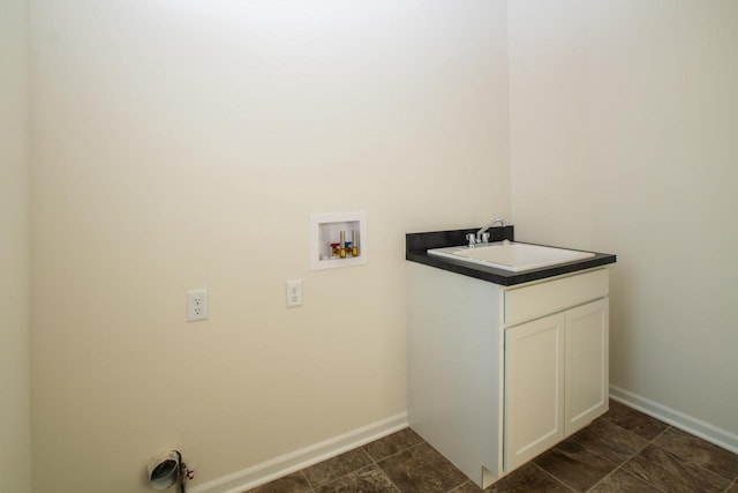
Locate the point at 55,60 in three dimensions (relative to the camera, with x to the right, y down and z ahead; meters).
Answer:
(-0.96, -0.57, 1.21)

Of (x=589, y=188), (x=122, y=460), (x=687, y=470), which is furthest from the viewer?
(x=589, y=188)

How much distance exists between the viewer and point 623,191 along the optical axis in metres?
2.04

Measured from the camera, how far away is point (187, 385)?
4.84 ft

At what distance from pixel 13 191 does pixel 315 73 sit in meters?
1.11

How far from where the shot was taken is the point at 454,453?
5.65ft

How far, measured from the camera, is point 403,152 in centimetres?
193

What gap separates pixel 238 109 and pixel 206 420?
1.20m

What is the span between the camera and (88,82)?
1252 millimetres

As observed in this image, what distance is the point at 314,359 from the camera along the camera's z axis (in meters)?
1.74

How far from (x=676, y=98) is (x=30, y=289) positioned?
2656mm

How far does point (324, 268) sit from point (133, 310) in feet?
2.42

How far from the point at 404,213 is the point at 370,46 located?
784mm

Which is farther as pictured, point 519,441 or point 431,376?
point 431,376

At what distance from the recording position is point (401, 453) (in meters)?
1.82

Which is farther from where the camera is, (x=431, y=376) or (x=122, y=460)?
(x=431, y=376)

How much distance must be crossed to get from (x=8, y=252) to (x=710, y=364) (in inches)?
106

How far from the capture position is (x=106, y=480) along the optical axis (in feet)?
4.45

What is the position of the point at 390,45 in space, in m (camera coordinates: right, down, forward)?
(0.10, -0.95, 1.87)

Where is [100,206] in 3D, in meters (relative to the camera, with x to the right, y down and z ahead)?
(-0.88, -0.13, 1.29)

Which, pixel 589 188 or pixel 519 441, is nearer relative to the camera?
pixel 519 441

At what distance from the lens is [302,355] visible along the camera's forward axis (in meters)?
1.71

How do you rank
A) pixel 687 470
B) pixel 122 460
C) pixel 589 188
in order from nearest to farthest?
pixel 122 460 < pixel 687 470 < pixel 589 188
